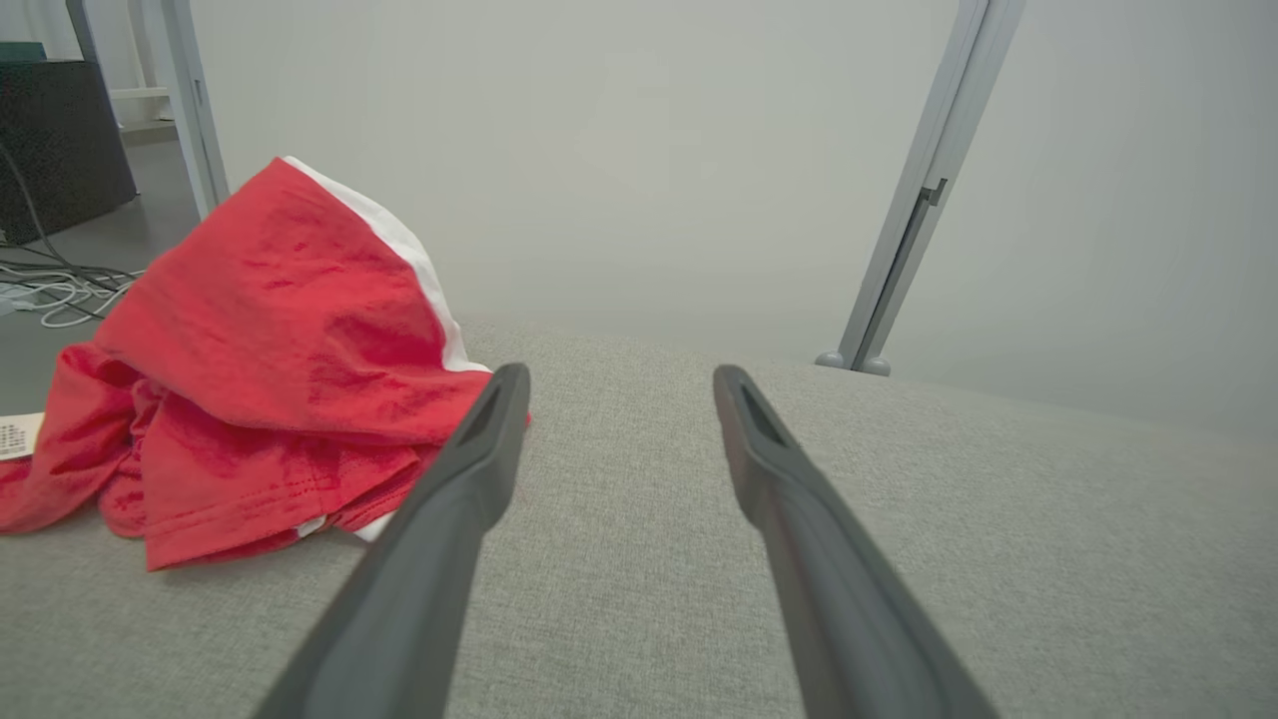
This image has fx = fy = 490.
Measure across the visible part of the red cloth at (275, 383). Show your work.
Physical size ≈ 19.1 cm
Edges: (120, 534), (420, 244)
Size in pixels = √((420 − 120)² + (534 − 244)²) = 417 px
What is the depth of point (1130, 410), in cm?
69.3
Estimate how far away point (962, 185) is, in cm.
59.0
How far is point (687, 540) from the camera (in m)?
0.24
